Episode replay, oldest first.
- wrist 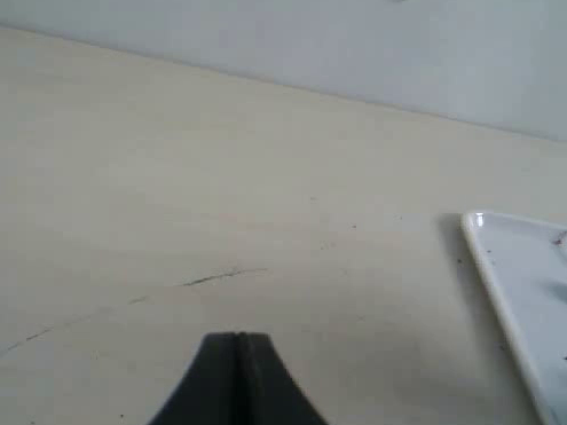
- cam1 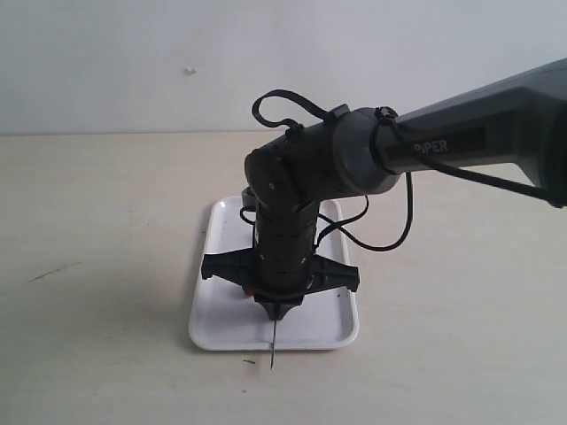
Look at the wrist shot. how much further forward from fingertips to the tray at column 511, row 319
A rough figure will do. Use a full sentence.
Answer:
The approach depth from the fingertips to the tray at column 511, row 319 is about 27 centimeters.
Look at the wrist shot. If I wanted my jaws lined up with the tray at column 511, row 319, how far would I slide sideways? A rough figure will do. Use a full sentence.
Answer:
Relative to the jaws, the side-to-side position of the tray at column 511, row 319 is 20 centimeters right.
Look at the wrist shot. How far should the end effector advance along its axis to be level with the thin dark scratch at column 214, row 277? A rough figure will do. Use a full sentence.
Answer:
The thin dark scratch at column 214, row 277 lies ahead of the gripper tips, along the gripper axis, by 27 centimeters.
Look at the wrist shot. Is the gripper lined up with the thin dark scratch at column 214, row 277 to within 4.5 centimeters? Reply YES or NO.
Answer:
NO
